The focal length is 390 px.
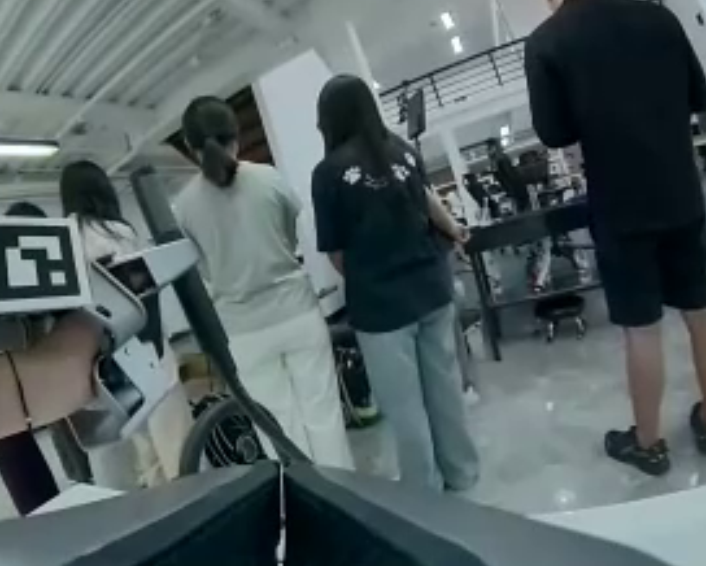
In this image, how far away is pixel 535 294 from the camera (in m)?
2.363

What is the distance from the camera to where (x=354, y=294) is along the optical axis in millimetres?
1224

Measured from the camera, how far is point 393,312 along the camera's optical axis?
1199mm

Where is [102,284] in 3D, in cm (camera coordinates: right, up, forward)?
(-16.3, -0.1, 22.3)

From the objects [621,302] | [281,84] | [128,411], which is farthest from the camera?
[281,84]

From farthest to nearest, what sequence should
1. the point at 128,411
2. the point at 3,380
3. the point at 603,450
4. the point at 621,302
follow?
the point at 603,450 > the point at 621,302 > the point at 128,411 > the point at 3,380

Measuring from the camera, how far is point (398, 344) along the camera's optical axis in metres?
1.233

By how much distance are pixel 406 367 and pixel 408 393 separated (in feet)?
0.303

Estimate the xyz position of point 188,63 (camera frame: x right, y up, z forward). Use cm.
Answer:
(-132.9, 186.1, 281.7)

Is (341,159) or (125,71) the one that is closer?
(341,159)

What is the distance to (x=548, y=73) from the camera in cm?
101.4

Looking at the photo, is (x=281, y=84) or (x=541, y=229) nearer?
(x=541, y=229)

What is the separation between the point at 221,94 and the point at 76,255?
11.493 feet

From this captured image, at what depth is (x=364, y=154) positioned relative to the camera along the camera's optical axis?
115.1cm

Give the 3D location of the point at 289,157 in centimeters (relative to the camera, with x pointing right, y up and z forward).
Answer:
(-52.0, 107.1, 318.7)

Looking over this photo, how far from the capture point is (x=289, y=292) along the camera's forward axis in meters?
1.177

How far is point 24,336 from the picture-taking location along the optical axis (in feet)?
0.667

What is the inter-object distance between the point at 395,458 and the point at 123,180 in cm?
410.0

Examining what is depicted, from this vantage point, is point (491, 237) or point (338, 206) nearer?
point (338, 206)

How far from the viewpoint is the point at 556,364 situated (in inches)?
84.33

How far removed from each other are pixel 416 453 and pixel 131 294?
4.158ft

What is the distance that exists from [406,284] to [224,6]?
7.154 ft

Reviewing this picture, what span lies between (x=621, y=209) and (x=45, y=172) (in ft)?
15.446
